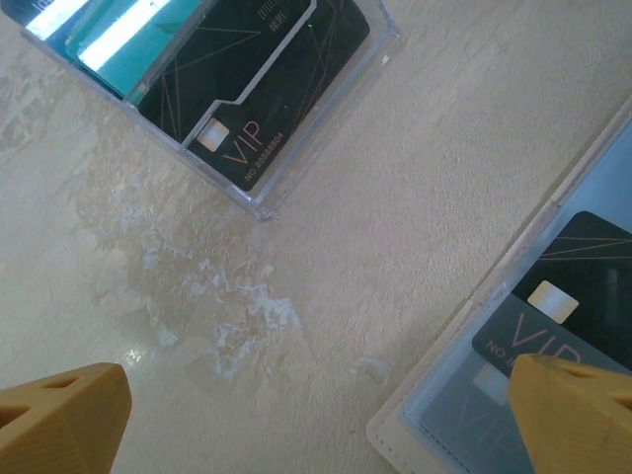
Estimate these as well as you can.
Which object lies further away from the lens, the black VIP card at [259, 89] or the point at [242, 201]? the point at [242, 201]
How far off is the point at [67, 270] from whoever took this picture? 201 mm
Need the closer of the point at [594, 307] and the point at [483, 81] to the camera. the point at [594, 307]
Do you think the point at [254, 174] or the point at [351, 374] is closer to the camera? the point at [351, 374]
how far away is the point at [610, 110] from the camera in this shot 136 mm
